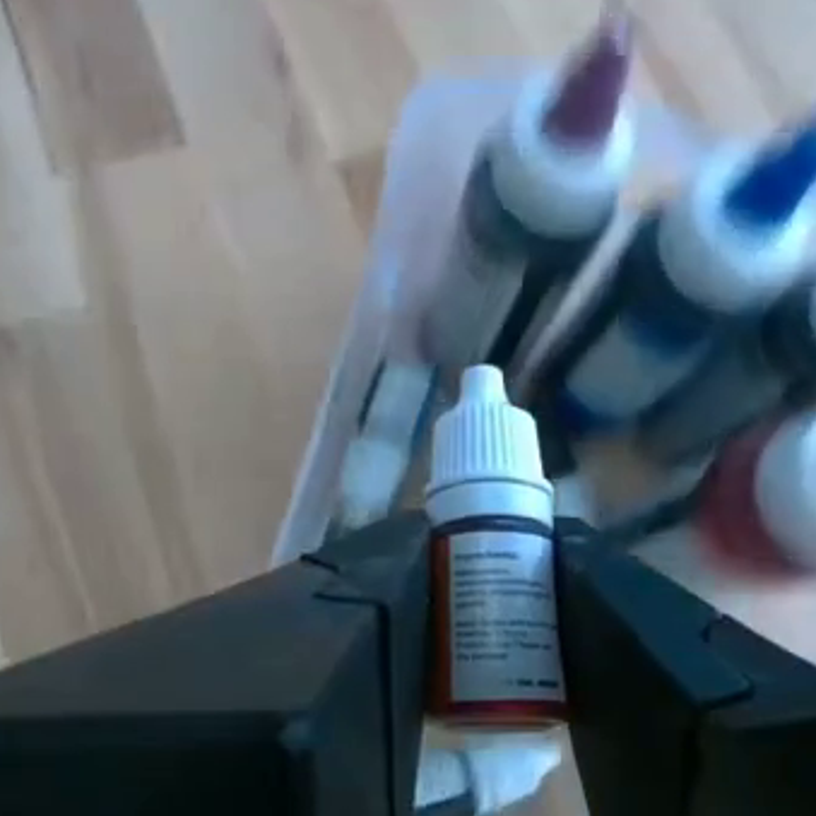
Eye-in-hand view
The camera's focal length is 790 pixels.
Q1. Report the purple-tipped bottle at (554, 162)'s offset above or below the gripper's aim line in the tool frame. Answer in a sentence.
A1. The up/down offset of the purple-tipped bottle at (554, 162) from the tool axis, in gripper coordinates, is 4.8 centimetres up.

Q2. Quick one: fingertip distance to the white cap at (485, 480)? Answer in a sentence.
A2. The gap from the gripper tips to the white cap at (485, 480) is around 1.5 centimetres.

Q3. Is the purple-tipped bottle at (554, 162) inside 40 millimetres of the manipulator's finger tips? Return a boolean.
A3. false

